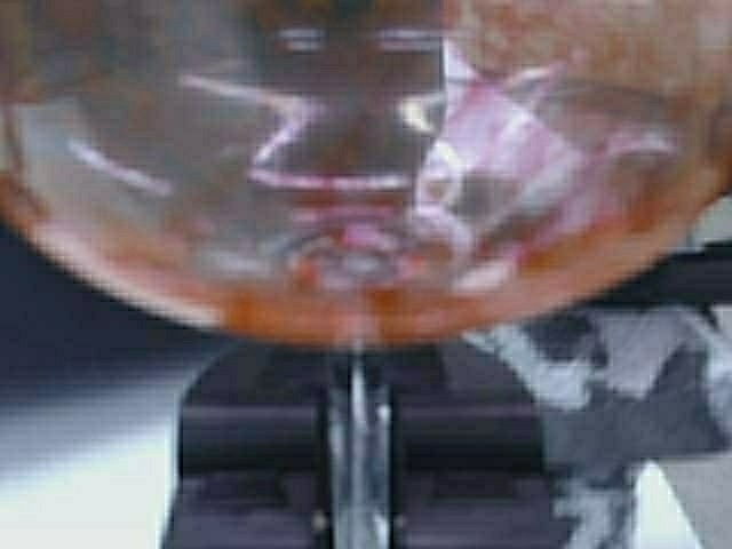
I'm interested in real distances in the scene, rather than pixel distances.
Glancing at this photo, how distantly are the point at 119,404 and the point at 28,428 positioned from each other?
35mm

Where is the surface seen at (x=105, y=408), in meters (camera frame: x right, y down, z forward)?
(-0.107, 0.045, 0.310)

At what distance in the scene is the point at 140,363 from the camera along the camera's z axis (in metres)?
0.332

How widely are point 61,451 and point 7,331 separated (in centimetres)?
5.5

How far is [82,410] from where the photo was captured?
310 millimetres

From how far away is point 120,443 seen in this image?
295 millimetres

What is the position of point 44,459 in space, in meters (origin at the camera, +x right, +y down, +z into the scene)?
(-0.122, 0.061, 0.286)

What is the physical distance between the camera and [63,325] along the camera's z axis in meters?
0.313

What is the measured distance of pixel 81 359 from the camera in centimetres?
32.4

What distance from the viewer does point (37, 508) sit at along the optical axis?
0.270 meters

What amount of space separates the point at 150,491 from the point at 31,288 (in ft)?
0.306

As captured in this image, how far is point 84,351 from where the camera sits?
323 mm

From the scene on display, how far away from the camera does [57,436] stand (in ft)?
0.975

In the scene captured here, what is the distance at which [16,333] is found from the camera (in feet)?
1.011

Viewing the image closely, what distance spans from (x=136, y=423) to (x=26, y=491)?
46 mm

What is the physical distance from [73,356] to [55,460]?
0.051 metres

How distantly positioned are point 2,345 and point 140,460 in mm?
78

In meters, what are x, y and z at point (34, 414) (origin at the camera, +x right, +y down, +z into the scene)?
(-0.135, 0.047, 0.307)
